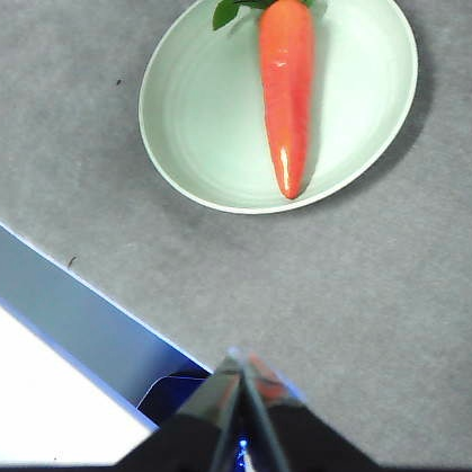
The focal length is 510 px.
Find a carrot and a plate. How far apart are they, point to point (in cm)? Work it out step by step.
Carrot: pixel (285, 23), depth ≈ 35.5 cm
Plate: pixel (201, 95), depth ≈ 40.2 cm
Difference across the image ≈ 7.1 cm
Depth difference = 40.2 - 35.5 = 4.7 cm
Straight-line distance = sqrt(difference across the image^2 + depth difference^2) = sqrt(7.1^2 + 4.7^2) = 8.5 cm
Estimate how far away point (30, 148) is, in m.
0.43
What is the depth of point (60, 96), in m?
0.44
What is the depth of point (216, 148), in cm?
38.5
